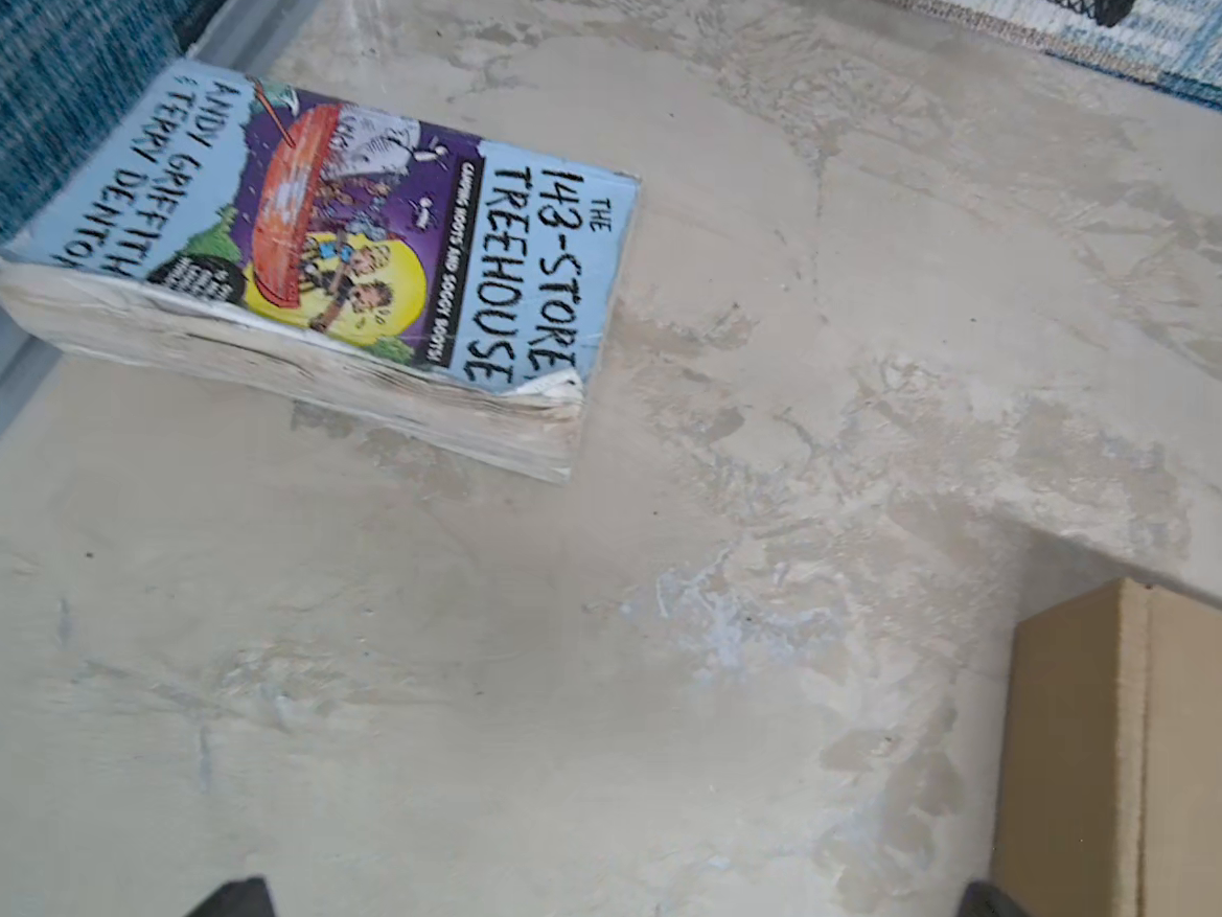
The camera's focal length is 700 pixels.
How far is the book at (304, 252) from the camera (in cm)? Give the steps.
Actual size ≈ 19.5 cm
Edges: (63, 188), (604, 332)
Size in pixels = √((604 − 63)² + (332 − 188)²) = 560 px
Distance from the camera = focal length × actual size / size in pixels = 700 × 19.5 / 560 = 24.4 cm
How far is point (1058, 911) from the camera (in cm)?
18.9
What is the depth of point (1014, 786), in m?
0.224
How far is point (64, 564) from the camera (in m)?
0.228
